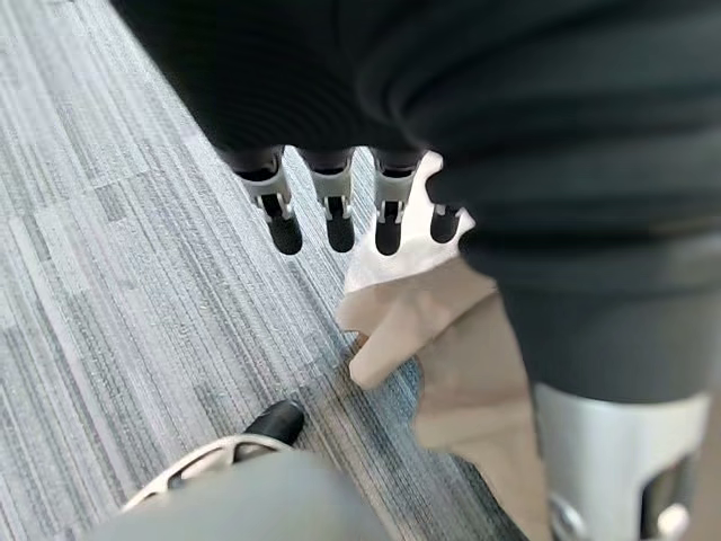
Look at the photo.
Identify the one closer to the camera: the spot at pixel 176,213 or the spot at pixel 338,103. Tell me briefly.
Looks like the spot at pixel 338,103.
What depth would a depth sensor at the camera report for the spot at pixel 598,30? Tell me briefly.
4.1 cm, roughly.
i need the depth for the spot at pixel 181,143
Tell me briefly.
It's about 62.0 cm away.
Roughly how far is the spot at pixel 189,369 from the spot at pixel 181,143 in the actual scene? Tell me briefly.
It's about 39.9 cm.
